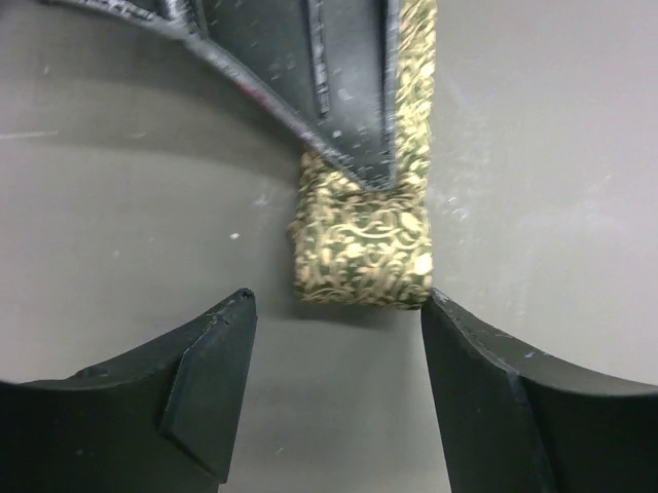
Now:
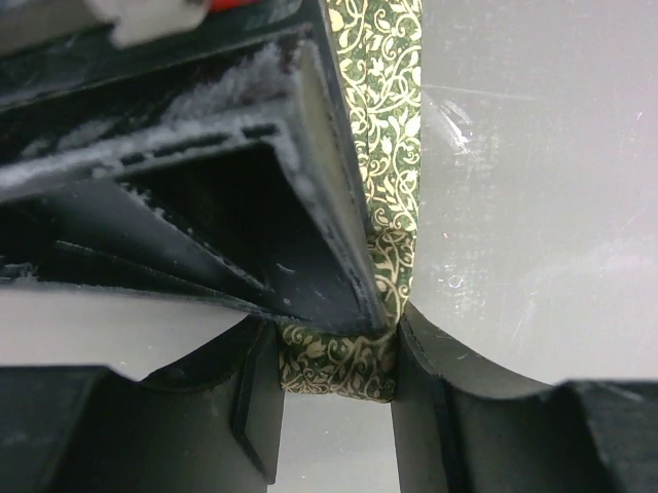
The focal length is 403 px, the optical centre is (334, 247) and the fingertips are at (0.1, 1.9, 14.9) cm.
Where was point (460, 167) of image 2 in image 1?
[461, 116]
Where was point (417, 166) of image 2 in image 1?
[431, 99]
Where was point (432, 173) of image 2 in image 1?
[440, 116]
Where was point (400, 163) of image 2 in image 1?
[416, 93]
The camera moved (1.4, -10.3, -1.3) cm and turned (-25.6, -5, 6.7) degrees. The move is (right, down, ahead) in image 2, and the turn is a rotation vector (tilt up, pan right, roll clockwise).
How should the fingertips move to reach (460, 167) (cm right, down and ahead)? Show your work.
Match in image 1: (461, 116)
Lens distortion: small
With the camera's turn undone = (461, 116) rotated by (25.6, 5, -6.7) degrees = (516, -173)
Disparity in y = -173 - 167 = -340 px
Pixels from centre = -173 - 247 = -420 px
Depth = (focal length * move down - pixels from centre * move ahead) / disparity = (403 * (-10.3) - (-420) * (-1.3)) / (-340) = (-4150.9 - 546) / (-340) = -4696.9 / (-340) = 13.8 cm
Right of the camera = (x - centre x) * depth / focal length = (460 - 334) * 13.8 / 403 = 4.3 cm
Down from the camera = (y - centre y) * depth / focal length = (167 - 247) * 13.8 / 403 = -2.7 cm
From the fingertips = (right, down, depth) - fingertips = (4.3, -2.7, 13.8) - (0.1, 1.9, 14.9) = (4.2, -4.6, -1.1) cm
Between the fingers? no
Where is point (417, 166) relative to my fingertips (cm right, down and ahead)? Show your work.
Match in image 1: (431, 99)
Lens distortion: small
With the camera's turn undone = (431, 99) rotated by (25.6, 5, -6.7) degrees = (474, -196)
Disparity in y = -196 - 166 = -362 px
Pixels from centre = -196 - 247 = -443 px
Depth = (focal length * move down - pixels from centre * move ahead) / disparity = (403 * (-10.3) - (-443) * (-1.3)) / (-362) = (-4150.9 - 575.9) / (-362) = -4726.8 / (-362) = 13.1 cm
Right of the camera = (x - centre x) * depth / focal length = (417 - 334) * 13.1 / 403 = 2.7 cm
Down from the camera = (y - centre y) * depth / focal length = (166 - 247) * 13.1 / 403 = -2.6 cm
From the fingertips = (right, down, depth) - fingertips = (2.7, -2.6, 13.1) - (0.1, 1.9, 14.9) = (2.6, -4.5, -1.8) cm
Between the fingers? no
